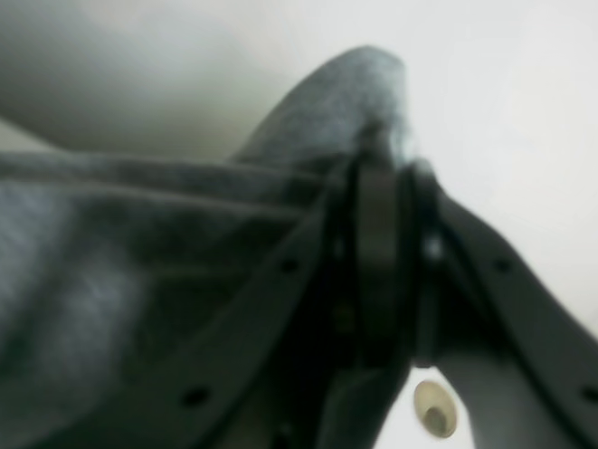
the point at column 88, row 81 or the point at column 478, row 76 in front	point at column 478, row 76
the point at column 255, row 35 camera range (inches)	20.4
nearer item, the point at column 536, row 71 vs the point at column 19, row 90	point at column 536, row 71
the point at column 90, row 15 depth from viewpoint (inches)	21.9
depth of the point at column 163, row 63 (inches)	22.3
